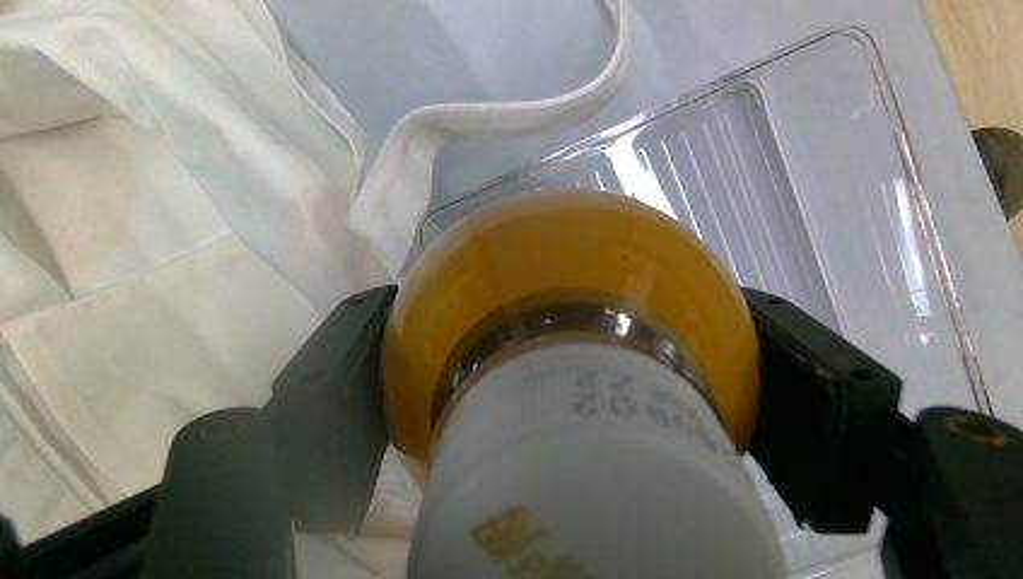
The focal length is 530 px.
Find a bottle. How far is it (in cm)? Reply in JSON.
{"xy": [570, 370], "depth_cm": 6.1}
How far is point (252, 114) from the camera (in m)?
0.193
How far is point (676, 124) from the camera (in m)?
0.241
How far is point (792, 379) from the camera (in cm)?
8.1
